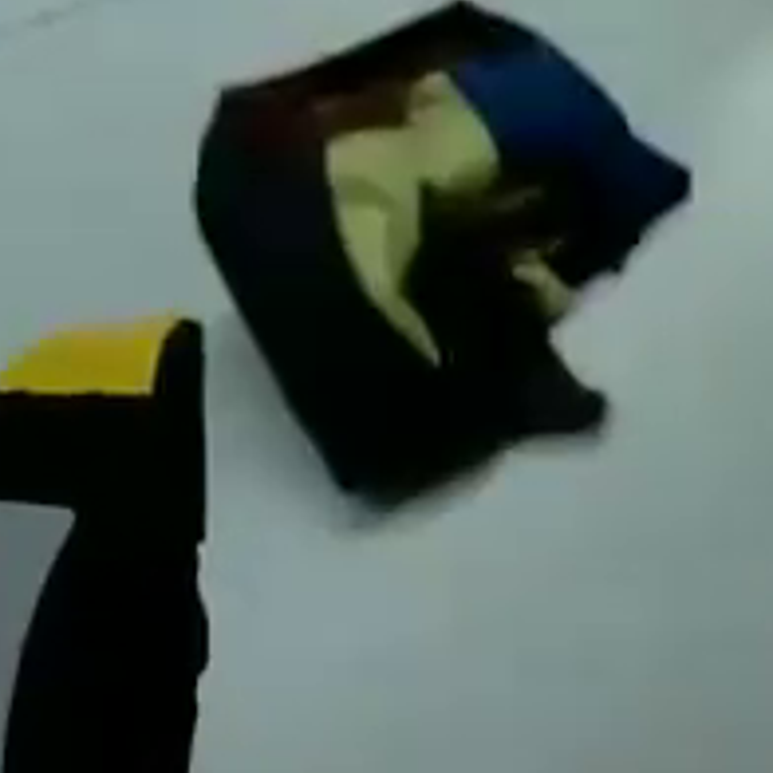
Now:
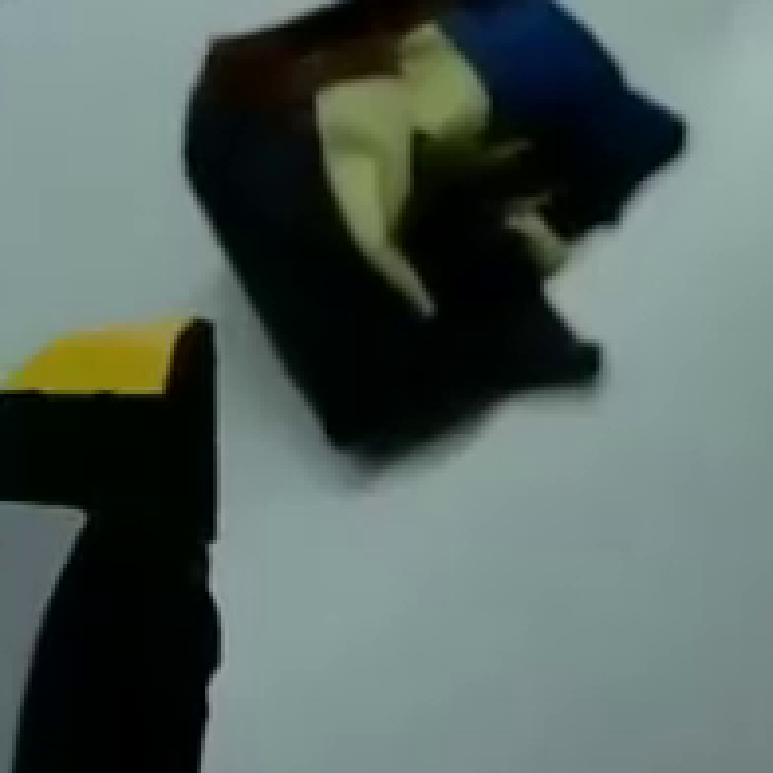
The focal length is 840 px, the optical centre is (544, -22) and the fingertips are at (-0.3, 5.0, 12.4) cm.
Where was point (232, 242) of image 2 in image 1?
[242, 289]
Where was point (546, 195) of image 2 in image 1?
[552, 244]
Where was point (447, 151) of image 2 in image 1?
[455, 201]
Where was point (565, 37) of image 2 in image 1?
[573, 88]
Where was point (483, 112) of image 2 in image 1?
[491, 162]
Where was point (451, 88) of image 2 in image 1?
[459, 139]
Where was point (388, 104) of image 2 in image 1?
[397, 154]
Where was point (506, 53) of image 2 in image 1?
[514, 103]
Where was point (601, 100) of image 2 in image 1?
[607, 149]
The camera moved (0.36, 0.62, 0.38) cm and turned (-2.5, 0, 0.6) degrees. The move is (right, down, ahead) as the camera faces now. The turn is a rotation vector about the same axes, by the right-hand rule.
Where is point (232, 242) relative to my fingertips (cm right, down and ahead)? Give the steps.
In image 1: (242, 289)
Lens distortion: too large to triangulate
Depth: about 25.9 cm
Right of the camera: about -10.5 cm
Down from the camera: about 8.9 cm
Offset = (right, down, depth) - fingertips = (-10.5, 8.9, 25.9) - (-0.3, 5.0, 12.4) = (-10.2, 3.9, 13.5) cm
Between the fingers? no
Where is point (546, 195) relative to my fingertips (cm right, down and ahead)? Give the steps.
In image 1: (552, 244)
Lens distortion: small
Without the rotation = (552, 244) rotated by (2.5, 0, -0.6) degrees = (554, 204)
Disparity in y = 204 - 195 = 9 px, too small to triangulate
Depth: about 34.4 cm
Right of the camera: about 0.1 cm
Down from the camera: about 9.1 cm
Offset = (right, down, depth) - fingertips = (0.1, 9.1, 34.4) - (-0.3, 5.0, 12.4) = (0.4, 4.1, 22.0) cm
Between the fingers? no
